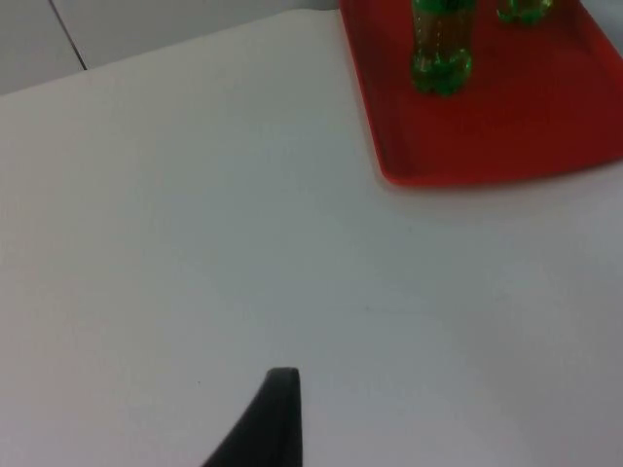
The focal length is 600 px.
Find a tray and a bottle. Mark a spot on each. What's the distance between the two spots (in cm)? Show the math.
Tray: pixel (537, 112), depth ≈ 57.6 cm
Bottle: pixel (442, 21), depth ≈ 54.4 cm
Gap across the image ≈ 12.3 cm
Depth gap = 57.6 - 54.4 = 3.2 cm
Distance = √(gap across the image² + depth gap²) = √(12.3² + 3.2²) = 12.7 cm
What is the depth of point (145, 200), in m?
0.57
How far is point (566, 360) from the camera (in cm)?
42.3
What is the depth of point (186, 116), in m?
0.65
